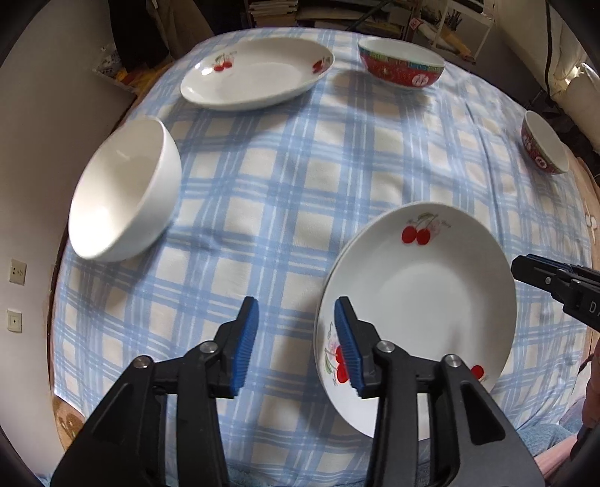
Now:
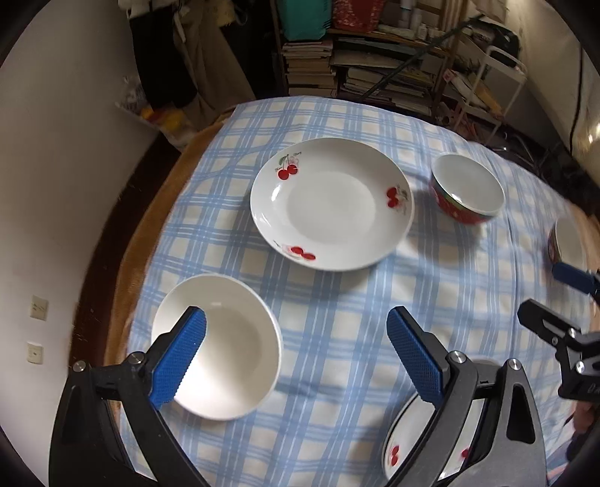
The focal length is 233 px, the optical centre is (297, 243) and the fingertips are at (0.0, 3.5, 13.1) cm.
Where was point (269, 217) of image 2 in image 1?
[196, 88]
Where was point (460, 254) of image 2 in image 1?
[401, 110]
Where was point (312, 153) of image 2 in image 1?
[247, 52]
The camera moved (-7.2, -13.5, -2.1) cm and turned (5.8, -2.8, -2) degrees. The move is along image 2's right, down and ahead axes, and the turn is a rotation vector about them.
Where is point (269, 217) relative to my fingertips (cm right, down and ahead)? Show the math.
Same point in image 1: (196, 88)
Lens distortion: too large to triangulate
Depth by eye ≈ 26.1 cm
Right of the camera = (x - centre x) · depth / focal length = (269 - 297) · 26.1 / 233 = -3.1 cm
Down from the camera = (y - centre y) · depth / focal length = (217 - 243) · 26.1 / 233 = -2.9 cm
Offset = (right, down, depth) - fingertips = (-3.1, -2.9, 26.1) - (0.0, 3.5, 13.1) = (-3.1, -6.4, 13.0) cm
Would closing now pinch that exact spot? no
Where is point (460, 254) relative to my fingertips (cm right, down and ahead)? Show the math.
Same point in image 1: (401, 110)
Lens distortion: too large to triangulate
Depth by eye ≈ 23.6 cm
Right of the camera ≈ 20.3 cm
Down from the camera ≈ 1.4 cm
Offset = (right, down, depth) - fingertips = (20.3, 1.4, 23.6) - (0.0, 3.5, 13.1) = (20.3, -2.1, 10.5) cm
Would closing now pinch that exact spot? no
